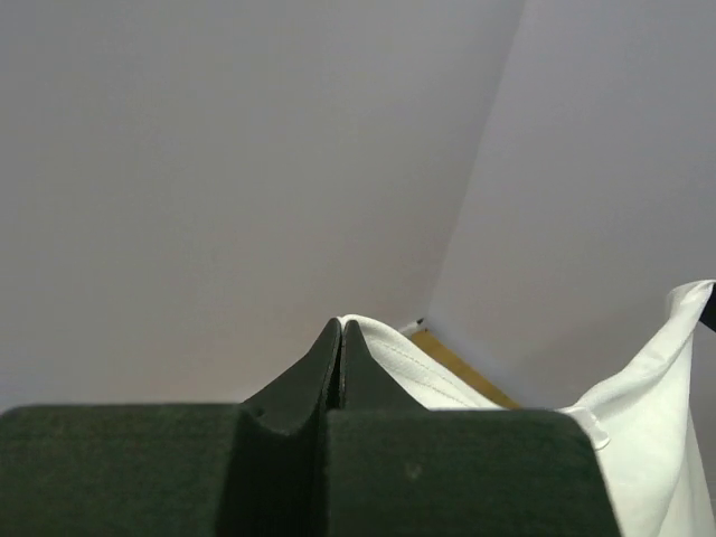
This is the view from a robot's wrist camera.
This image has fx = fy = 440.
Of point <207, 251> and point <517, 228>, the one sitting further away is point <517, 228>.
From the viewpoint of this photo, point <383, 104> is 64.1 cm away.
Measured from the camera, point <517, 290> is 88.4 cm away.
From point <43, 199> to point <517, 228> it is 74.7 cm.
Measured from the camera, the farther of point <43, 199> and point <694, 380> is point <694, 380>.
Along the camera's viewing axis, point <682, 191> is 63.4 cm out.
